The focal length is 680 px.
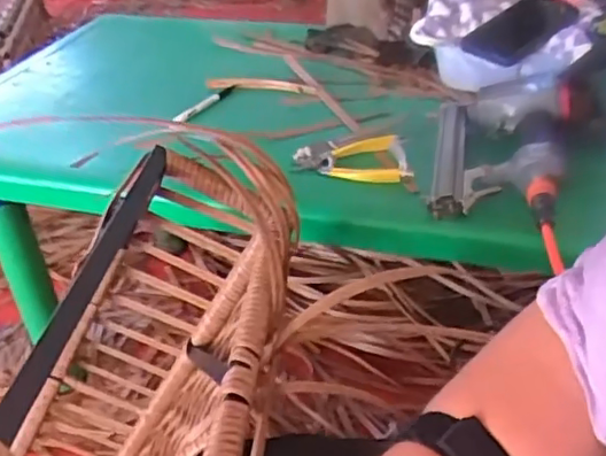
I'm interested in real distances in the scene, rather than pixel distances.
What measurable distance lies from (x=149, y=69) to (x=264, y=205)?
55.1 centimetres

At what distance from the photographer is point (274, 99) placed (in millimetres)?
905

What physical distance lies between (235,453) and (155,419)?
40.4cm

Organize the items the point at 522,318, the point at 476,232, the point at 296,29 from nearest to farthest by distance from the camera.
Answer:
1. the point at 522,318
2. the point at 476,232
3. the point at 296,29

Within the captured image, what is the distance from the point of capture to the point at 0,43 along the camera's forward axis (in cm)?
163.0

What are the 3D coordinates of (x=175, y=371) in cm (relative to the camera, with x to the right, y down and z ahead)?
(-13.4, 15.0, 71.4)

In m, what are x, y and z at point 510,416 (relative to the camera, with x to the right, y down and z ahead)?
(0.097, 0.088, 0.315)

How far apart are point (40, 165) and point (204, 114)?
21.0 centimetres

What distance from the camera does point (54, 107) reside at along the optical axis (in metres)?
0.946

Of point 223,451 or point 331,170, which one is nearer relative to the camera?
point 223,451

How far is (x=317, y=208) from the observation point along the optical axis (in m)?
0.703

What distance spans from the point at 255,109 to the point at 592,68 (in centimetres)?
40.5

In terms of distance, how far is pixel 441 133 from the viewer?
2.500 feet

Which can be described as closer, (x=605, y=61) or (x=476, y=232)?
(x=476, y=232)

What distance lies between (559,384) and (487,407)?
0.121 feet

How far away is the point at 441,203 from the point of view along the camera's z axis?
2.127ft

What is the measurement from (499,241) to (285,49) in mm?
495

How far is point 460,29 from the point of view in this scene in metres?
0.818

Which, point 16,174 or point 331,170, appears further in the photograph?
point 16,174

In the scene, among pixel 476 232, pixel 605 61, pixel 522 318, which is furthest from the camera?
pixel 605 61

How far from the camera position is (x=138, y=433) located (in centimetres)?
79.3

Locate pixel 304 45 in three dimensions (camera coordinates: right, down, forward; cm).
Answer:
(0.3, -26.4, 99.2)

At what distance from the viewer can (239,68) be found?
1018mm
